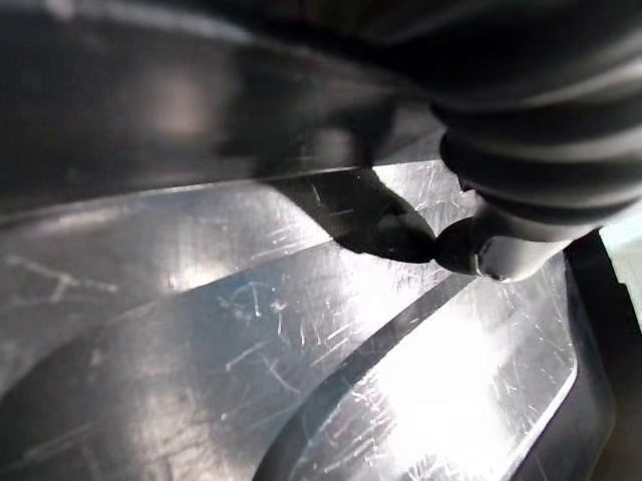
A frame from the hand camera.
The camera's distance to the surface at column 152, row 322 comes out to 97 millimeters.
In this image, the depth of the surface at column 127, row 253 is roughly 95 millimeters.
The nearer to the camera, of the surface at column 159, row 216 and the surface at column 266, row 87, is the surface at column 266, row 87.
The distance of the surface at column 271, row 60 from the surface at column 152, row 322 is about 85 millimeters.
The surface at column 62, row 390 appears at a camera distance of 80 millimeters.
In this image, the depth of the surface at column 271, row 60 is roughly 76 millimeters.
